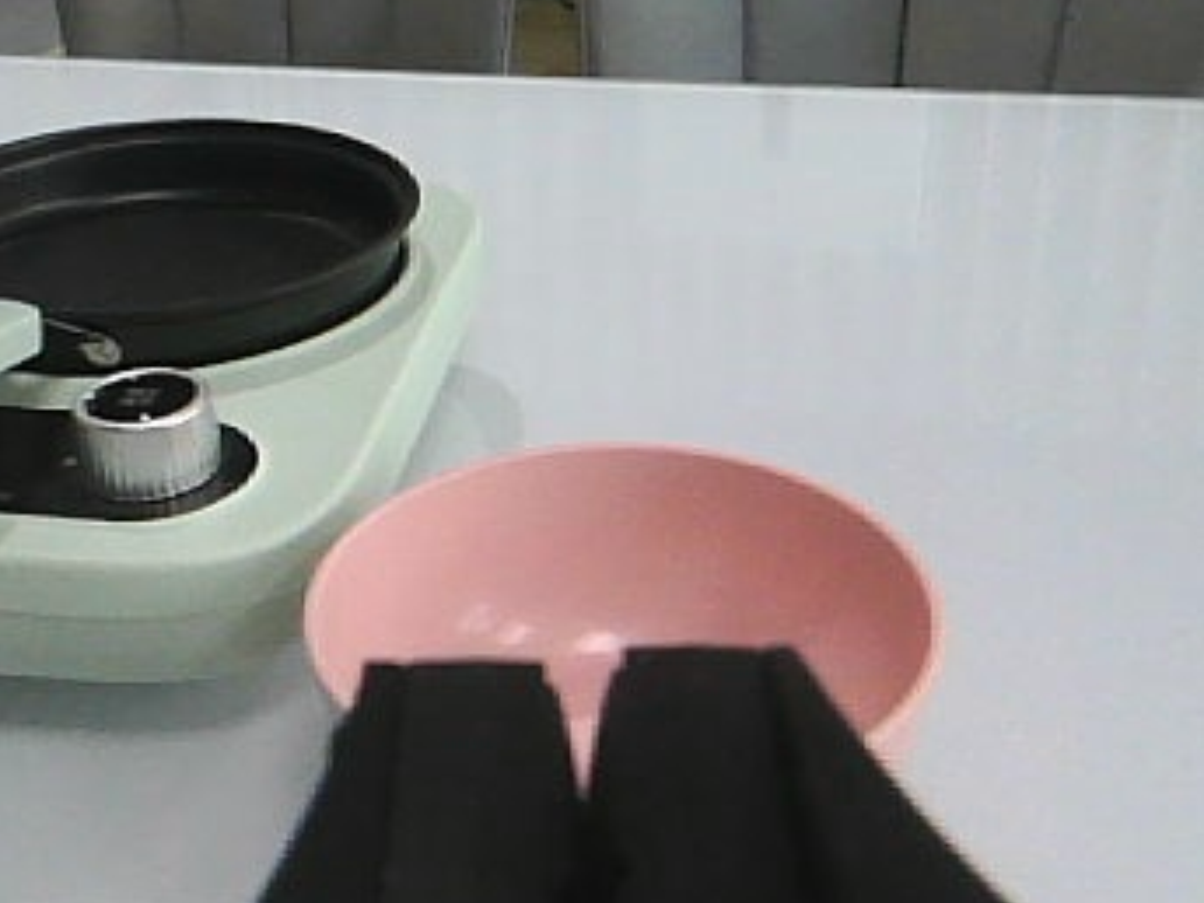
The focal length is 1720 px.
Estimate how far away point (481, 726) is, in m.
0.104
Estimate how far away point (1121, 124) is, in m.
0.839
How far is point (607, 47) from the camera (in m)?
1.281
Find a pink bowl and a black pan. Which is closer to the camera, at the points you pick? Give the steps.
Pink bowl: pixel (565, 558), depth ≈ 41.3 cm
Black pan: pixel (176, 243), depth ≈ 55.7 cm
Depths: 41.3 < 55.7
Closer: pink bowl
